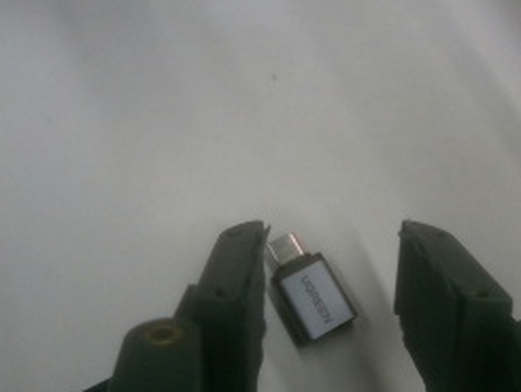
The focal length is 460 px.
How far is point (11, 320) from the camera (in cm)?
11.3
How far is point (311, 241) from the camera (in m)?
0.123
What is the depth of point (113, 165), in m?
0.128
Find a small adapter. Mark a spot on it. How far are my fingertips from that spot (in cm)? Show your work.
Where the fingertips would meet: pixel (327, 252), depth ≈ 11.2 cm
Small adapter: pixel (315, 307), depth ≈ 11.0 cm
Forward = object depth - fingertip depth = 11.0 - 11.2 = -0.2 cm
Right of the fingertips ≈ -0.3 cm
Down from the fingertips ≈ 1.3 cm
Distance = √(forward² + right² + down²) = √((-0.2)² + (-0.3)² + 1.3²) = 1.3 cm
